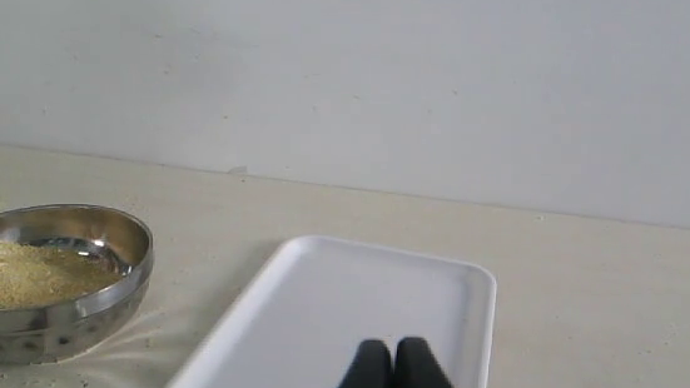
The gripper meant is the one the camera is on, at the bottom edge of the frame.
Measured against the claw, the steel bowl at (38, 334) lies left.
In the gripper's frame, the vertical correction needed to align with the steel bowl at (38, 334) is 4.8 inches down.
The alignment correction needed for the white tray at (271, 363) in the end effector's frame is 3.3 inches left and 6.8 inches down.
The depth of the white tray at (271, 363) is 17.0 inches.
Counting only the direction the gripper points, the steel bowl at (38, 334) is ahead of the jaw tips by 8.8 inches.
